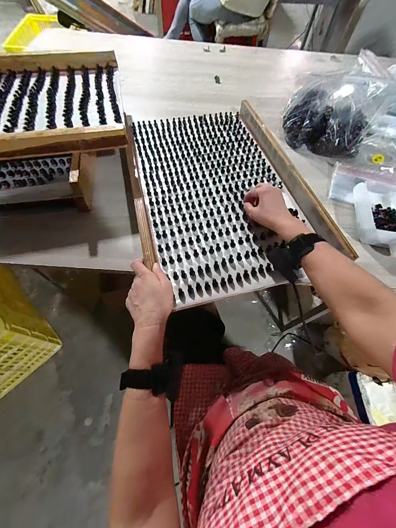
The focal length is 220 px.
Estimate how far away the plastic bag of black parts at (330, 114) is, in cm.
59.9
